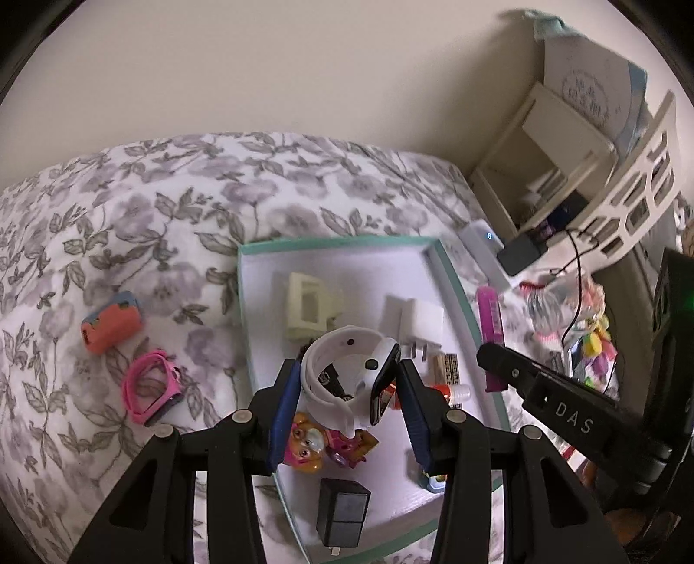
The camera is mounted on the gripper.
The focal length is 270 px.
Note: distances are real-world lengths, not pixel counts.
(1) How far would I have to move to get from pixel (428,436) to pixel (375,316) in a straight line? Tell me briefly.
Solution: The straight-line distance between pixel (428,436) and pixel (375,316) is 20 cm.
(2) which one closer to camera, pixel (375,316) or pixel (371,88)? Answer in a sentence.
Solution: Of pixel (375,316) and pixel (371,88), nearest the camera position is pixel (375,316).
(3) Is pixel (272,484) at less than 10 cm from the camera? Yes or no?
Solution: no
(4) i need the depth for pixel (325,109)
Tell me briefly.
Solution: The depth at pixel (325,109) is 36 cm.
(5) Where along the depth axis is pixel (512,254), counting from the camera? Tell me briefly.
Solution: Pixel (512,254) is at a depth of 31 cm.
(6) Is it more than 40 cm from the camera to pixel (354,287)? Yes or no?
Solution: no
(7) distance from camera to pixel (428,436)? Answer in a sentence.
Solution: Seen from the camera, pixel (428,436) lies at a depth of 7 cm.
